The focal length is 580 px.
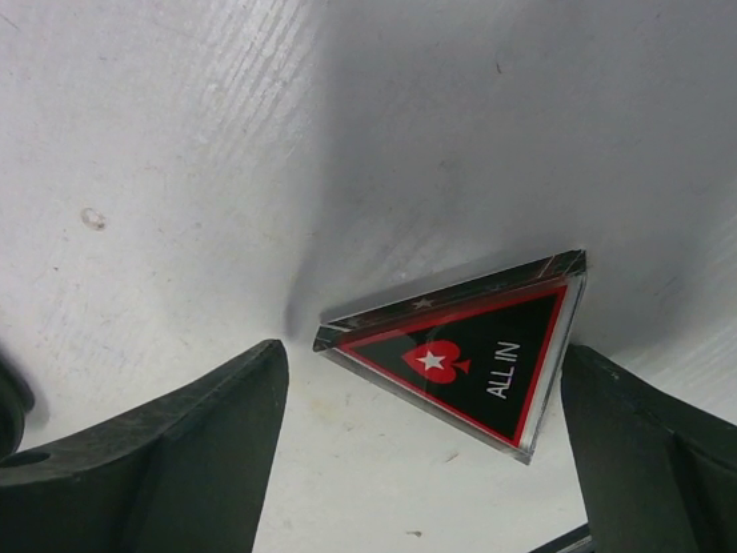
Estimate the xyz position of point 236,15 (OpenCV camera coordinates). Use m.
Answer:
(-0.024, -0.048, 0.110)

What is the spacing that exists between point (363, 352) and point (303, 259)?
2.8 centimetres

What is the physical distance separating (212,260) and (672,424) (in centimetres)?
10.9

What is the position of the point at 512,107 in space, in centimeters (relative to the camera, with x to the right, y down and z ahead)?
(2.8, -3.3, 10.9)

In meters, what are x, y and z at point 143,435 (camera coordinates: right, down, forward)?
(-0.032, 0.023, 0.087)

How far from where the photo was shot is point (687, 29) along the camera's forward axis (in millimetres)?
94

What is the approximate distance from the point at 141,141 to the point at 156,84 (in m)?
0.015

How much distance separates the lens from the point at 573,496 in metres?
0.182

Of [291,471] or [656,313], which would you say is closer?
[656,313]

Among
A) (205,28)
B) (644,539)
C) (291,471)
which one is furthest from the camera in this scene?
(291,471)

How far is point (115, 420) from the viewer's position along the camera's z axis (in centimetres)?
9.6

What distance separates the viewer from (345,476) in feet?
0.644

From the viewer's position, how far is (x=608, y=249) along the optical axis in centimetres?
12.3

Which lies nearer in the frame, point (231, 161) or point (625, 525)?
point (625, 525)

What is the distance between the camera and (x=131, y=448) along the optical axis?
82 mm

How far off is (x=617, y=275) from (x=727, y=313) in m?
0.029

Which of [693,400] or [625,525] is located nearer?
[625,525]

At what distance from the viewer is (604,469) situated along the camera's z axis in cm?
10.9

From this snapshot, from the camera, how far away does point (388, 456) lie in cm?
18.5

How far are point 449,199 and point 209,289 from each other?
6.8 centimetres

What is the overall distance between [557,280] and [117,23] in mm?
102

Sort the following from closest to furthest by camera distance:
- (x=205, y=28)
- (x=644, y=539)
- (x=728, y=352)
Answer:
(x=644, y=539) < (x=205, y=28) < (x=728, y=352)

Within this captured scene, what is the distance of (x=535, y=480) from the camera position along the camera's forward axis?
7.07 inches
